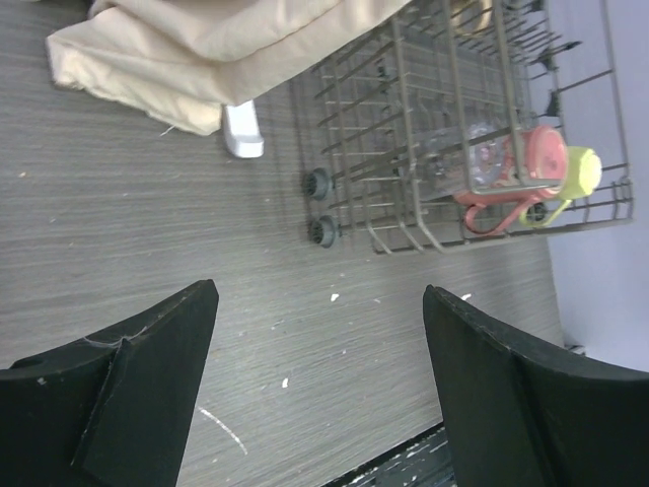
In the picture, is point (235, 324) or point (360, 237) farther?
point (360, 237)

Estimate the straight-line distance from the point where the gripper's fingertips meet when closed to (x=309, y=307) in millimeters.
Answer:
283

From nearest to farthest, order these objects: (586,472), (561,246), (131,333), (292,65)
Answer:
(586,472), (131,333), (292,65), (561,246)

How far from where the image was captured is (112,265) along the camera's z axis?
323 millimetres

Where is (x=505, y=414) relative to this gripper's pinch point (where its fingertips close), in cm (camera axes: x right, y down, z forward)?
(4.0, 1.8, -6.8)

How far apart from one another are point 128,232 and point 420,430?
16.30 inches

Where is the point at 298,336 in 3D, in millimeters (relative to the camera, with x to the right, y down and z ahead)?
(-27, 95, 415)

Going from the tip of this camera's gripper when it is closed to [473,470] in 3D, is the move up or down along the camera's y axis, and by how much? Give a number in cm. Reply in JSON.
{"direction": "down", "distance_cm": 4.0}

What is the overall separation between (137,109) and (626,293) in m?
0.825

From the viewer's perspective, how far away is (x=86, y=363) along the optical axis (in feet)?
0.234

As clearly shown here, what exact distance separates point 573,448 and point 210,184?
0.361 m

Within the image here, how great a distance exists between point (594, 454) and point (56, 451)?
84 mm

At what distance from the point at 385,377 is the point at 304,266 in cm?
17.4

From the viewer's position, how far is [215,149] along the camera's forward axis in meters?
0.386

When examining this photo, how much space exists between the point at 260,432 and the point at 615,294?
27.40 inches

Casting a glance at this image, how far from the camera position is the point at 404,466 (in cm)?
47.7

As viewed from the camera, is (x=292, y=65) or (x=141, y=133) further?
(x=141, y=133)

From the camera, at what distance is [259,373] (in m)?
0.385

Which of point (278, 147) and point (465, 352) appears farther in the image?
point (278, 147)

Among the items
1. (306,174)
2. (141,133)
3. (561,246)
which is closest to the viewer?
(141,133)

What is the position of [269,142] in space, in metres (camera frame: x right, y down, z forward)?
(-0.059, -0.109, 0.421)

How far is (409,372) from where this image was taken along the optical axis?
19.71 inches

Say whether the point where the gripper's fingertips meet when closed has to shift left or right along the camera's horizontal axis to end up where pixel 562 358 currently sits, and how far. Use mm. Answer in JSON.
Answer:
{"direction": "right", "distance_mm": 50}

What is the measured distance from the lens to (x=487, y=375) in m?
0.091

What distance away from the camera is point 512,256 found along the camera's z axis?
0.668 meters

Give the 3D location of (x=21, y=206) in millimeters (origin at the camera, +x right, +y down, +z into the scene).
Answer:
(-226, -29, 293)

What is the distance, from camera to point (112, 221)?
0.327m
